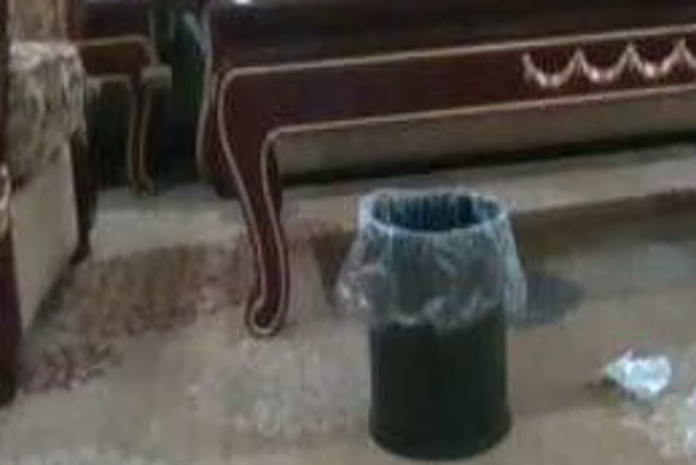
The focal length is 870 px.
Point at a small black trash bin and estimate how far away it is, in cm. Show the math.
Pixel: (436, 323)
Edge pixels: (366, 323), (511, 323)
Size in the image = 511 - 366 = 145 px
Real size: about 21.2 cm
Distance = focal length * real size / size in the image = 870 * 21.2 / 145 = 127.2 cm
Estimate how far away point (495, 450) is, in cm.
127.7
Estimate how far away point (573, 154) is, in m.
2.958
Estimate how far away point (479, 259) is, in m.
1.232
